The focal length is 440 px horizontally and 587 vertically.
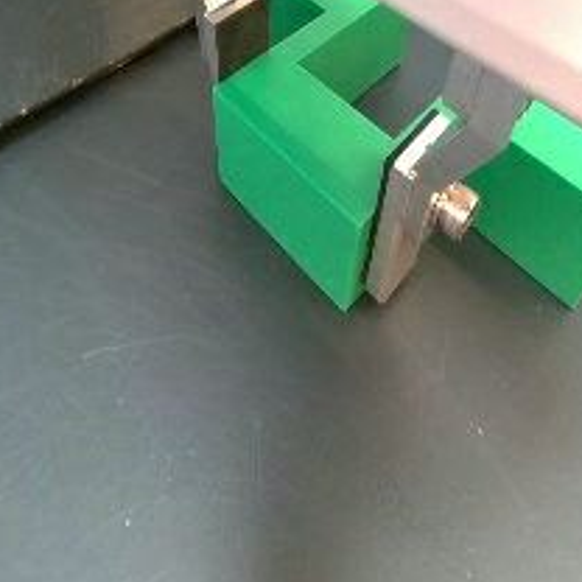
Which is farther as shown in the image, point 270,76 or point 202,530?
point 270,76

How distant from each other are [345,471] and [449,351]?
4.4cm

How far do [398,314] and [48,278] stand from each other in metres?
0.112

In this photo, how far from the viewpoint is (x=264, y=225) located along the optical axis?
150 millimetres

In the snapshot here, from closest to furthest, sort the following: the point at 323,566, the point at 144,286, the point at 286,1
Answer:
the point at 323,566 → the point at 144,286 → the point at 286,1

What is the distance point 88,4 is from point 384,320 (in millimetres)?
150

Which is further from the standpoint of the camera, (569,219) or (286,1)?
(286,1)

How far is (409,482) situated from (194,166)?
0.111 metres

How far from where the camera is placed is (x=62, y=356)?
0.412 feet

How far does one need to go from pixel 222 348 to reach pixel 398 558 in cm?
6.3

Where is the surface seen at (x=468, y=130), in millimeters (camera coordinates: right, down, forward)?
(40, -27, 99)

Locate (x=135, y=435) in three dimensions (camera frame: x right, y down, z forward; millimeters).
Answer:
(-42, 29, 116)

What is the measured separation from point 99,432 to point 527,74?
11.3cm

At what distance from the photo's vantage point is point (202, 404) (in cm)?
12.1

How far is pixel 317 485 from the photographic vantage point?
11.3 centimetres

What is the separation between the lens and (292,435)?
0.390 feet

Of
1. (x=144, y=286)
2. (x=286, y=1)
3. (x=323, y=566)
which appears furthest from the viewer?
(x=286, y=1)

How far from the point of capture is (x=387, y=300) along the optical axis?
5.53 inches

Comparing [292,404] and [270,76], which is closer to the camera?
[292,404]

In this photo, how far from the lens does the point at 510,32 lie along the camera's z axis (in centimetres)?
6.2

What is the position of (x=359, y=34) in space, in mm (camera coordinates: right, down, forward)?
(29, -80, 182)

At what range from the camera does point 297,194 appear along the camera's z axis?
0.139 m

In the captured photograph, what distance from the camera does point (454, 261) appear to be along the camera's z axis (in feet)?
0.491
